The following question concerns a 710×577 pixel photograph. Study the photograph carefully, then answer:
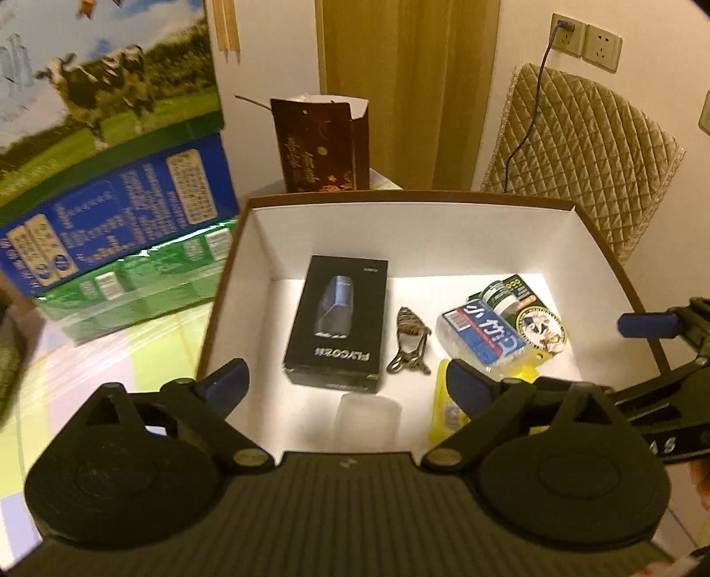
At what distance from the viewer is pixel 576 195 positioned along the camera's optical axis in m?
0.584

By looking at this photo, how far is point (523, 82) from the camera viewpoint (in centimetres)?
55.5

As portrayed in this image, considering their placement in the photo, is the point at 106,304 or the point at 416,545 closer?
the point at 416,545

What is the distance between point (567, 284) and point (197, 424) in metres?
0.371

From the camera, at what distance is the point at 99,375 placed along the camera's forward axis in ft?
0.937

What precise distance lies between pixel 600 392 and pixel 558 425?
0.088 ft

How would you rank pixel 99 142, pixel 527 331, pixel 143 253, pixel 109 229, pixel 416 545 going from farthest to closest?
pixel 527 331, pixel 143 253, pixel 109 229, pixel 99 142, pixel 416 545

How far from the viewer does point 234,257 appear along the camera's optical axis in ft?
0.821

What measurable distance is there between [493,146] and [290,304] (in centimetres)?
73.3

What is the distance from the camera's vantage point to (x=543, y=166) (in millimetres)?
623

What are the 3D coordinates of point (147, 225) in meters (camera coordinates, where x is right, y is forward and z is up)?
(-0.185, 0.261, 0.052)

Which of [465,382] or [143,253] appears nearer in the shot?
[465,382]

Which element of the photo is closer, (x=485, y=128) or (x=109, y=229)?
(x=109, y=229)

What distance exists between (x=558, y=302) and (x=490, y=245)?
11.2cm

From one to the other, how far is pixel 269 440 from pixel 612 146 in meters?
0.756

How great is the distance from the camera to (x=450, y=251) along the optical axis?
338 millimetres

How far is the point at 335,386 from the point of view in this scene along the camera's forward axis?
0.901 feet

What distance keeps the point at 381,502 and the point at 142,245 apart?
1.024 feet

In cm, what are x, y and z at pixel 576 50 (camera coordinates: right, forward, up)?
(48.8, 44.4, 49.6)

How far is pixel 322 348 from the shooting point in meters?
0.265

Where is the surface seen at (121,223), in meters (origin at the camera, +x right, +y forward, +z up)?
(-0.206, 0.247, 0.054)

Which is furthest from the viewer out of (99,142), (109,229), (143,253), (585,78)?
(585,78)

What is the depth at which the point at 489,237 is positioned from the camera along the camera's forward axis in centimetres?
32.2
